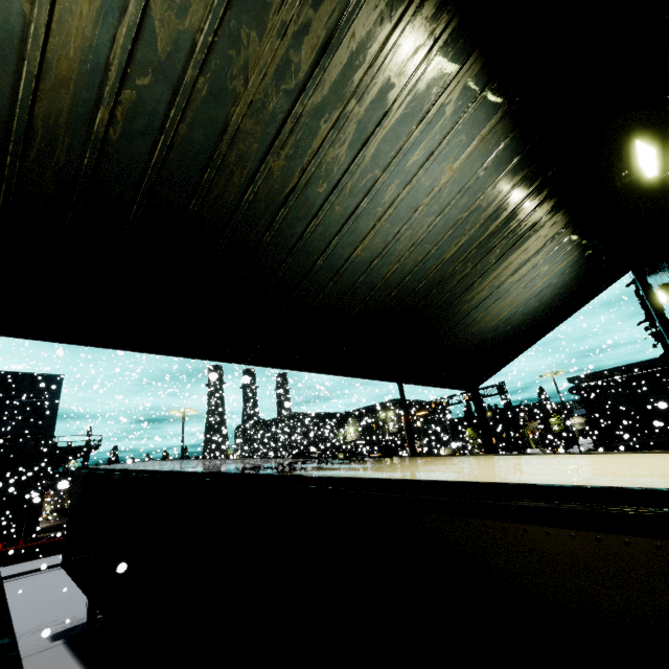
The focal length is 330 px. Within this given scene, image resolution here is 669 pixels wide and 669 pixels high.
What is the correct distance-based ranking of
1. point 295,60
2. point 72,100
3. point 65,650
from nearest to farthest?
point 72,100 < point 295,60 < point 65,650

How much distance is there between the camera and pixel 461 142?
4.51 metres

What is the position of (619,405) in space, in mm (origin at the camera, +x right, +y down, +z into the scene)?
(38959, 9650, 45750)

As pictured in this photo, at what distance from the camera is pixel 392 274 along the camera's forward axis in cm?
596

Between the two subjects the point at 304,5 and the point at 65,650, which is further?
the point at 65,650

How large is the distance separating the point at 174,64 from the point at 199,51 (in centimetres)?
24

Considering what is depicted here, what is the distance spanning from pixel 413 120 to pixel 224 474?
517 cm

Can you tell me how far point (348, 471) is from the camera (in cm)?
379

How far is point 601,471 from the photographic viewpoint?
2.52 m

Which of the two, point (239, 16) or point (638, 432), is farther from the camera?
point (638, 432)

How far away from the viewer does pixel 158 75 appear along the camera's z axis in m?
2.83

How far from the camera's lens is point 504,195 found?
5.61m

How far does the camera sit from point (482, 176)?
5.09 meters

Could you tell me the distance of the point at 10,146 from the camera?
110 inches

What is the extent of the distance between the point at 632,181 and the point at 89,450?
41580 millimetres

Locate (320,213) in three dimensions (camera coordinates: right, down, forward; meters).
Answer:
(-0.19, -1.61, 4.45)

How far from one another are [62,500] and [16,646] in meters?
64.8

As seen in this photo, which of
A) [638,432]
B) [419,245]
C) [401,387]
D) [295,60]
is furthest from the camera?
[638,432]

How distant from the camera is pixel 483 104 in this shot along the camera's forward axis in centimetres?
421

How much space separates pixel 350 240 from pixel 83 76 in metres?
3.31

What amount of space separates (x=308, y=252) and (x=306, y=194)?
873 mm

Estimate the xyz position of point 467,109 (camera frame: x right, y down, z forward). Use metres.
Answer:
(1.67, -2.82, 4.18)
